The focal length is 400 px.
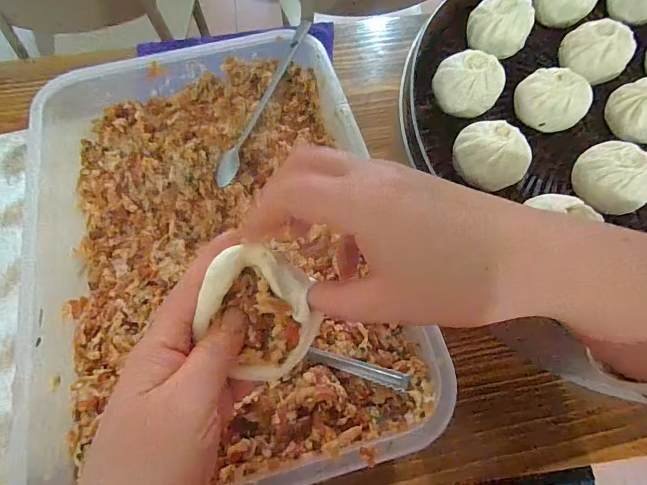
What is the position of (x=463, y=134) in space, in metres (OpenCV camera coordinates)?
(0.128, -0.099, 0.370)

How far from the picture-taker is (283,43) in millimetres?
395

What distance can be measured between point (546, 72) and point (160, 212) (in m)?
0.398

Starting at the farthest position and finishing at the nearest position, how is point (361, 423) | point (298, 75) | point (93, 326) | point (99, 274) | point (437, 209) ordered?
point (298, 75), point (99, 274), point (93, 326), point (361, 423), point (437, 209)

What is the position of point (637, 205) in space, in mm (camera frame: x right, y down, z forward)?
(273, -32, 350)

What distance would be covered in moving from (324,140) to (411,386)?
234mm

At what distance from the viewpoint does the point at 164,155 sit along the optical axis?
384 mm

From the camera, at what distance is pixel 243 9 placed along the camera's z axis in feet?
5.962

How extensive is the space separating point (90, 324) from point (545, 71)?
1.565ft

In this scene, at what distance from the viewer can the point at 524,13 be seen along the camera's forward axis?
0.414 metres

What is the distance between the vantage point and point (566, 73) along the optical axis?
393mm

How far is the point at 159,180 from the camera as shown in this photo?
37.8 cm

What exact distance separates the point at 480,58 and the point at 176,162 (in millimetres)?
305

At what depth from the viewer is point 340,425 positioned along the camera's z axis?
0.891 feet

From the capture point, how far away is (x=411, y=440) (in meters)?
0.240

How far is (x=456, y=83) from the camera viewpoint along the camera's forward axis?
388 mm

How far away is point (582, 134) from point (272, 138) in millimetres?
317

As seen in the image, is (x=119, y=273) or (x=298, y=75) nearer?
(x=119, y=273)

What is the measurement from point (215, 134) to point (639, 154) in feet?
1.227

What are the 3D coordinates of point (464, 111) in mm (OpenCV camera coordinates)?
(141, -131, 403)

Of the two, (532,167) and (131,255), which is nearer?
(131,255)

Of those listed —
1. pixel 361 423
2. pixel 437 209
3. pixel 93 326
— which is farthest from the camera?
pixel 93 326

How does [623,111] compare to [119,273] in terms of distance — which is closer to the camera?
[119,273]
